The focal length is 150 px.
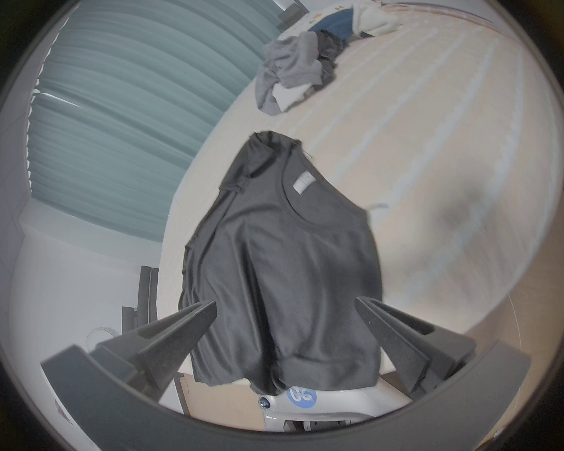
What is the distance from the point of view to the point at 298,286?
0.553ft

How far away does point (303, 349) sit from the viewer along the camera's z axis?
136mm

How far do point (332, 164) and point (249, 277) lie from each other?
0.205m

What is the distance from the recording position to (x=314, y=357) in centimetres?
12.7

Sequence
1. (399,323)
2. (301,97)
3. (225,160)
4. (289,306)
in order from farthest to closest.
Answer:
1. (225,160)
2. (301,97)
3. (289,306)
4. (399,323)

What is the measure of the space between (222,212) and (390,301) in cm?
35.3

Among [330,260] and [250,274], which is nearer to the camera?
[330,260]

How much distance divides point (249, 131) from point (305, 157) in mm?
314

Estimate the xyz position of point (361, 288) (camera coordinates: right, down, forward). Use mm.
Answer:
(73, 57, 123)

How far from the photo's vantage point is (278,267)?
0.198 meters

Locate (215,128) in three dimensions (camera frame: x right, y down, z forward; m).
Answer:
(-0.502, -0.742, 0.982)

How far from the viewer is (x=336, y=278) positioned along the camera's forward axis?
14.1cm

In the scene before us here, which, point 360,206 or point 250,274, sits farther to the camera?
point 250,274

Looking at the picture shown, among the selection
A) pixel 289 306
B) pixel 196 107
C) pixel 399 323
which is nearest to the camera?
pixel 399 323

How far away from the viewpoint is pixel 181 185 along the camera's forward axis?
1.178m

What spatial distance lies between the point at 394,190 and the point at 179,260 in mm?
693

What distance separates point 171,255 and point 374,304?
2.903 ft

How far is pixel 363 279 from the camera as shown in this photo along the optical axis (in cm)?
12.4

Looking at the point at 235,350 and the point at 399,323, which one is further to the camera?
the point at 235,350

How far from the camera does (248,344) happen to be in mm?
189

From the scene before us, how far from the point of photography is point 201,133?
49.66 inches

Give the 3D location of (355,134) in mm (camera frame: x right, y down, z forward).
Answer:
(102, -126, 178)

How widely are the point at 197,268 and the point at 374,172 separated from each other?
1.399ft
